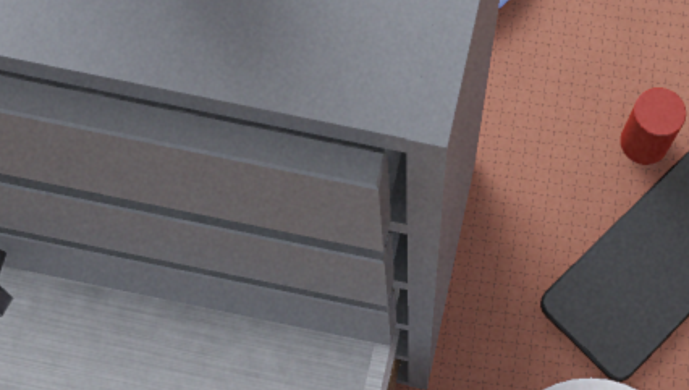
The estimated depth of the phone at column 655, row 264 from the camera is 29.5in.
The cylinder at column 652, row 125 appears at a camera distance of 28.8in.
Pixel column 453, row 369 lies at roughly 29.3in from the camera.
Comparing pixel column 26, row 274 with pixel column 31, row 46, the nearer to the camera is pixel column 31, row 46.
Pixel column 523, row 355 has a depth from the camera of 29.3in.
